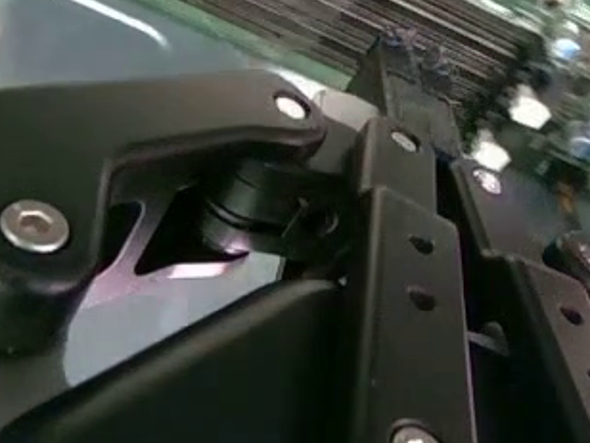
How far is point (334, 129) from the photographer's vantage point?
0.399 feet

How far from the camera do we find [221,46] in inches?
8.72

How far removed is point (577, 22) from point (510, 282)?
13.2 centimetres

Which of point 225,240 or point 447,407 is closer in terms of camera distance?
point 447,407

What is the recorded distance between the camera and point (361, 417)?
6.5cm

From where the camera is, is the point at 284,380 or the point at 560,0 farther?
the point at 560,0

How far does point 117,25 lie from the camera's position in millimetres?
212

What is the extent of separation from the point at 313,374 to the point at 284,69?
0.161 m

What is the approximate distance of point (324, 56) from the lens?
0.221 m

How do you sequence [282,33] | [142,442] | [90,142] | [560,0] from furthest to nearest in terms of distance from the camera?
1. [282,33]
2. [560,0]
3. [90,142]
4. [142,442]

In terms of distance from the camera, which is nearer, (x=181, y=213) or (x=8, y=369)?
(x=8, y=369)

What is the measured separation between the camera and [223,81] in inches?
4.29

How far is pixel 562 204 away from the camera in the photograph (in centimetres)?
24.8

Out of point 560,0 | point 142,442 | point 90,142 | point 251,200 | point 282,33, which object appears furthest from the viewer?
point 282,33

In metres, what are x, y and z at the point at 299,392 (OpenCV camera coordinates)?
(0.001, 0.016, 0.075)

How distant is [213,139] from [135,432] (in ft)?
0.143

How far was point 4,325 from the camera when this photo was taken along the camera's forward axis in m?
0.072

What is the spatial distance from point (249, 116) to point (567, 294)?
48mm

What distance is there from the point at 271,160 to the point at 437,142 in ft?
0.116

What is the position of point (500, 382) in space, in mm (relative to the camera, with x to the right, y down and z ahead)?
(24, 18, 88)

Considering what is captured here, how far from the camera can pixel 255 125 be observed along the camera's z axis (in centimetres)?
10.4

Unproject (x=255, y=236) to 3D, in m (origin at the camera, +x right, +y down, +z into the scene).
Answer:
(-0.006, 0.002, 0.111)

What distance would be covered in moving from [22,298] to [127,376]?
0.038 ft
